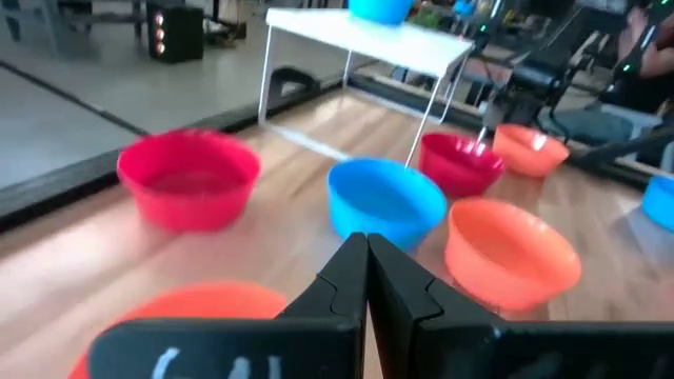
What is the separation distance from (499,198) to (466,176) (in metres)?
0.085

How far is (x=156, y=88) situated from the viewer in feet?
8.082

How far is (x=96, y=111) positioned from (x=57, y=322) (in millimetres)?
2388

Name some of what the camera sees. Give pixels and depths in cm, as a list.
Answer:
- blue bowl (384, 202): 38.7 cm

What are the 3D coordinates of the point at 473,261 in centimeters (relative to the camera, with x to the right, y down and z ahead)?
(11.2, 5.6, 28.4)

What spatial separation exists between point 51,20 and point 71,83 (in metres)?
0.665

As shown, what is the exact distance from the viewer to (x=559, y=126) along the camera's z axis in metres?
0.640

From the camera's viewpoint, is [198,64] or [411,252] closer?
[411,252]

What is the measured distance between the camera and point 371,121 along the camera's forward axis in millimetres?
607

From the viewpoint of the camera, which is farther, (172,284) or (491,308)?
(491,308)

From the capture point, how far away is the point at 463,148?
0.503 m

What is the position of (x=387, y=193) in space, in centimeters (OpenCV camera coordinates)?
(5.4, -0.1, 38.7)

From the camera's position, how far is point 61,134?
5.972ft

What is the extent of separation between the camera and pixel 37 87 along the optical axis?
217.0 centimetres

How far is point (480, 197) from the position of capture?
45.7 cm

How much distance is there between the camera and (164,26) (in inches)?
107.64

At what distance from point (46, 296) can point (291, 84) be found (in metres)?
0.497

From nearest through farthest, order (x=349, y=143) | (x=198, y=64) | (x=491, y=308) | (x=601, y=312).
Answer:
1. (x=491, y=308)
2. (x=601, y=312)
3. (x=349, y=143)
4. (x=198, y=64)
